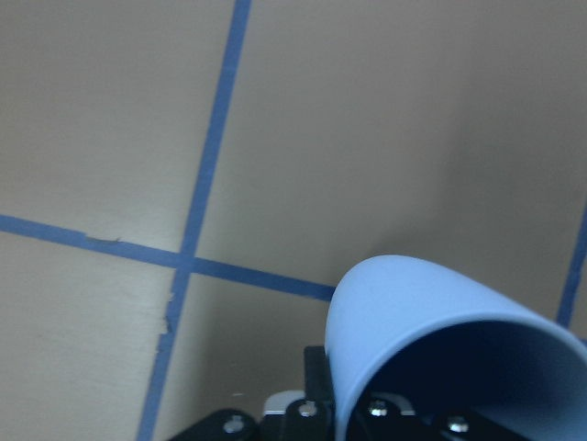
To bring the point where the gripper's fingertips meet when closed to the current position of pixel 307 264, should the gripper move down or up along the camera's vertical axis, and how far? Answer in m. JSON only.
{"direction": "up", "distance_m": 0.031}

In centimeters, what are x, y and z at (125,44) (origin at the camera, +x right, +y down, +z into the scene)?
(-10.4, -10.8, 25.9)

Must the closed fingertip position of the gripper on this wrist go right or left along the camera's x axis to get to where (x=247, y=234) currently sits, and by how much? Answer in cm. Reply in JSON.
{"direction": "left", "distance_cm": 4.3}

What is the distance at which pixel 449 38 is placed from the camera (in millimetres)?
259

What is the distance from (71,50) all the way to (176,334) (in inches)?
7.33

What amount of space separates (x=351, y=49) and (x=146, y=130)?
0.443 feet

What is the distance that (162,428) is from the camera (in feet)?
0.884

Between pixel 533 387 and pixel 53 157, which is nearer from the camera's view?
pixel 533 387

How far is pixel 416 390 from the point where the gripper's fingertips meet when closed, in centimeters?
6.1

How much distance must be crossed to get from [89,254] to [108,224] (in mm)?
23

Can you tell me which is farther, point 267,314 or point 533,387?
point 267,314

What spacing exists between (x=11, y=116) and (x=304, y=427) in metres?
0.263

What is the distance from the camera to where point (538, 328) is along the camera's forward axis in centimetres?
13.6

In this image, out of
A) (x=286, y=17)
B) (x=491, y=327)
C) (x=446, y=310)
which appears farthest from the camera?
(x=286, y=17)

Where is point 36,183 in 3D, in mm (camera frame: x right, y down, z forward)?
(-161, -24, 263)

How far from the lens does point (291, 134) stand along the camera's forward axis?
26.2 centimetres

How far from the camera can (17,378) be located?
0.268 m

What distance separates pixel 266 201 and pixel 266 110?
5.6cm

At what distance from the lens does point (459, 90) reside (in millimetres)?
261

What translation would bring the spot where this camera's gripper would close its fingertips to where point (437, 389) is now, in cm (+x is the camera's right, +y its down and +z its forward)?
(5.1, 1.7, 3.0)

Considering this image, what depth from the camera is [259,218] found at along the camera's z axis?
26.4 cm

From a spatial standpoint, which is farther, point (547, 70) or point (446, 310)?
point (547, 70)

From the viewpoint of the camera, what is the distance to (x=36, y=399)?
268mm

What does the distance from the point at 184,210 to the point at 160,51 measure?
98mm

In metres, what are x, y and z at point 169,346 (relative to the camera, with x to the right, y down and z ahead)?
(-0.079, 0.078, 0.267)

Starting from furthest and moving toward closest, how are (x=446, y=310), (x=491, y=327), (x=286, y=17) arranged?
(x=286, y=17)
(x=491, y=327)
(x=446, y=310)

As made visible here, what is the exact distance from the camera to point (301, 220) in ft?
0.867
